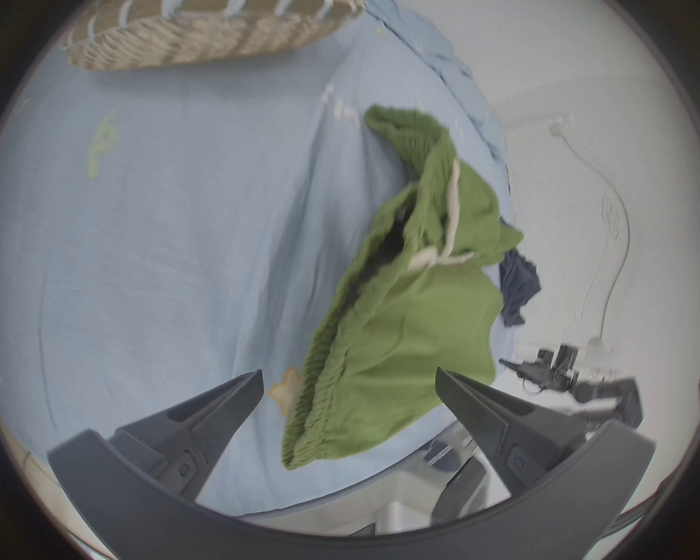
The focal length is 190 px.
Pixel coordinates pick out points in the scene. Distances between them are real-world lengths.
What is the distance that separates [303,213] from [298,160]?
0.134 ft

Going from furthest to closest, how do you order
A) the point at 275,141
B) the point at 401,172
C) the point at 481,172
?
the point at 481,172 > the point at 401,172 > the point at 275,141

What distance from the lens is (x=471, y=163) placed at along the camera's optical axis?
380mm

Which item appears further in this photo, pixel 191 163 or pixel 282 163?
pixel 282 163

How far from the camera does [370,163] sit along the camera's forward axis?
6.47 inches

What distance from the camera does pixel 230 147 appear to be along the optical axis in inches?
3.66

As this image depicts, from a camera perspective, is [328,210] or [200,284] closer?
[200,284]

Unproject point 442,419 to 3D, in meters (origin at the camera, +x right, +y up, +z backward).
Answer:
(0.164, -0.248, -0.272)

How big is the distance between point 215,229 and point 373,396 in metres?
0.165

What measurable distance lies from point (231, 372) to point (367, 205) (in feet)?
0.537

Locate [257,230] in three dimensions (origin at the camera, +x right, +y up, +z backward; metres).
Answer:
(-0.057, 0.031, -0.108)

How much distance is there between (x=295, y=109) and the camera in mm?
116

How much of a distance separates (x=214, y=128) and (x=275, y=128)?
0.044m

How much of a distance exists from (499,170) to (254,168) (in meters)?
1.043

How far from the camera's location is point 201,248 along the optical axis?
0.088m

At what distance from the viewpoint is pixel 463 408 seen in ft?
0.216

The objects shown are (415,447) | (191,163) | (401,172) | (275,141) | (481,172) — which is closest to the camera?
(191,163)

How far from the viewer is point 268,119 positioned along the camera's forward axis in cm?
10.5

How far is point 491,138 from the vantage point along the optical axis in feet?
1.775

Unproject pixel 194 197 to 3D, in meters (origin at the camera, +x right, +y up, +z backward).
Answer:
(-0.089, 0.048, -0.084)

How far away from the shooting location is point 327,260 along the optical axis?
0.138 metres

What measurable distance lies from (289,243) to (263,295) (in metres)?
0.037

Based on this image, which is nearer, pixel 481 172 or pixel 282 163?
pixel 282 163
